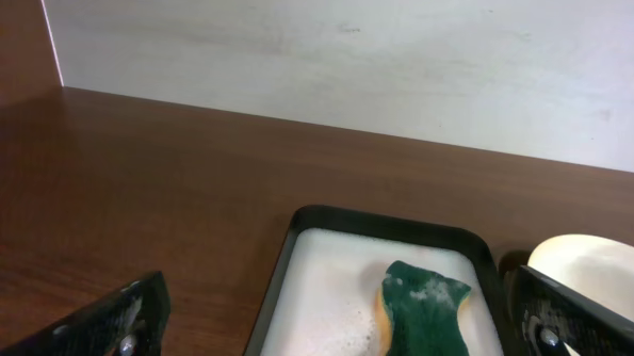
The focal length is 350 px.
Which edge of the green sponge, right or left as the camera sees it, should a person grab to hold it at the end nearest the gripper? Answer: Left
If I push the green sponge from its left side, will it move toward the centre or away from the centre of the photo? Answer: Away from the centre
